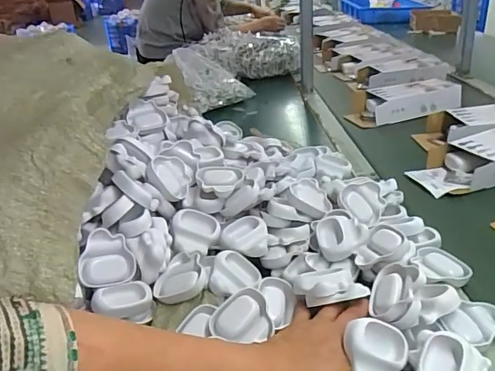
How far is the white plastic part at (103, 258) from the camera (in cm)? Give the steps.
Edge pixels: (102, 228), (102, 287)
Actual span ≈ 6.7 cm
Apparent span = 287 − 228 = 59 px
Focal length ≈ 460 px
Depth = focal length × actual span ÷ apparent span = 460 × 6.7 ÷ 59 = 52.2 cm
